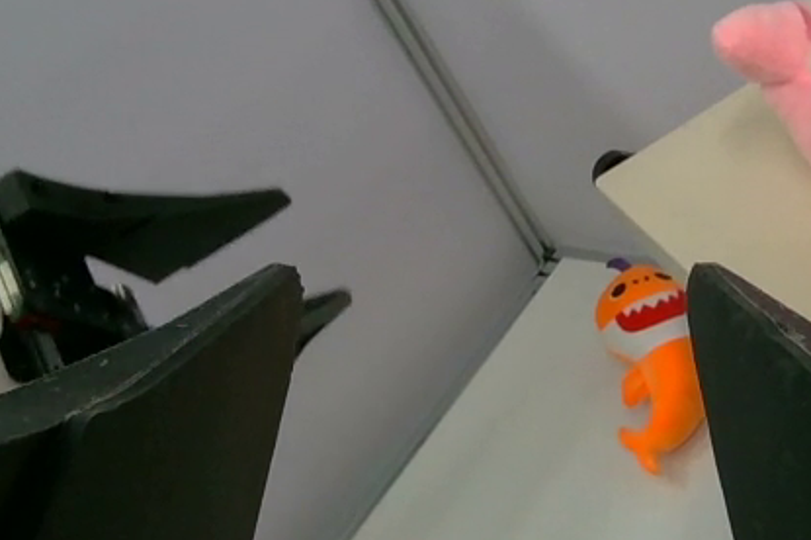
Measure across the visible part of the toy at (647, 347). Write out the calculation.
Actual size ≈ 20.2 cm
Opposite edges: (634, 267), (664, 453)
Size in the image = √((664 − 634)² + (453 − 267)²) = 188 px
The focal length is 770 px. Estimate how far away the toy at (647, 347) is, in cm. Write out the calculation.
Depth = focal length × actual size ÷ size in the image = 770 × 20.2 ÷ 188 = 82.7 cm
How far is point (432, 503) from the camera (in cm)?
85.1
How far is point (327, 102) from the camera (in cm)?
92.6
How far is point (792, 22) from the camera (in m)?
0.29
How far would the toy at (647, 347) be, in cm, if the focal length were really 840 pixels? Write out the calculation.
Depth = focal length × actual size ÷ size in the image = 840 × 20.2 ÷ 188 = 90.3 cm
